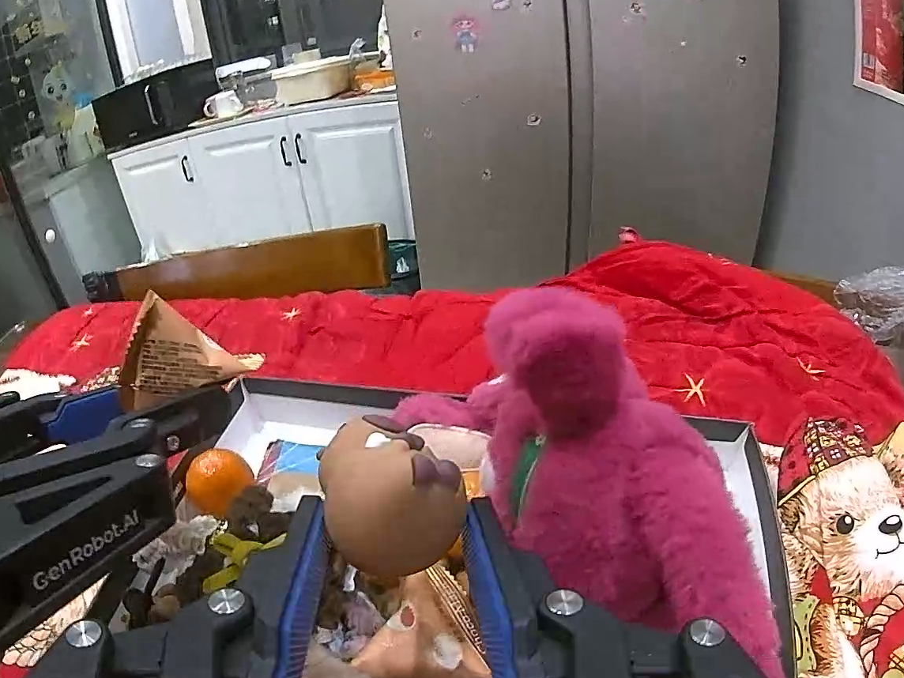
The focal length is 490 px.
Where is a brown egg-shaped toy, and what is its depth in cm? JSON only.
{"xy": [396, 506], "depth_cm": 10.4}
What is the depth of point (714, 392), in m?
0.277
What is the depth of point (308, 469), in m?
0.278
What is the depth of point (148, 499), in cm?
10.2
